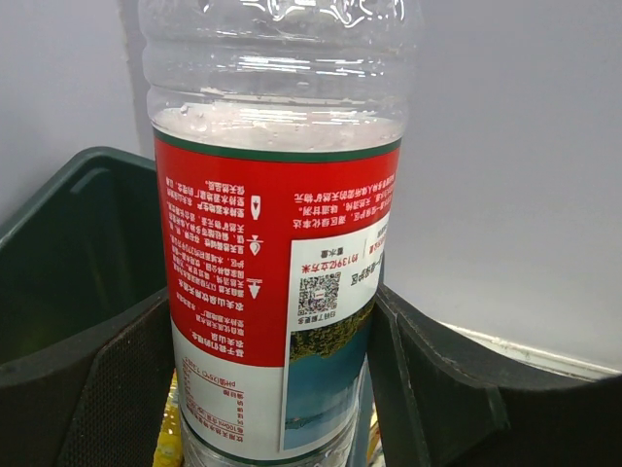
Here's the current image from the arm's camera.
Estimate depth: the spot at (468, 244). In centimetres, please. Just the number.

59.1

At what distance from the camera does the spot at (515, 259) appear (centimetres)? Just the number.

59.9

Checking: how far is the spot at (236, 316) from the spot at (515, 259) (centimetres)? Just the number.

58.6

At what distance from the camera does the spot at (322, 97) appear (centimetres)? Just the number.

8.5

Estimate how far the spot at (120, 362) lies from the spot at (322, 97) in the physical scene. In centimetres, please. Just the number.

7.1

Find which of the spot at (82, 116) and the spot at (120, 362) lies farther from the camera.

spot at (82, 116)

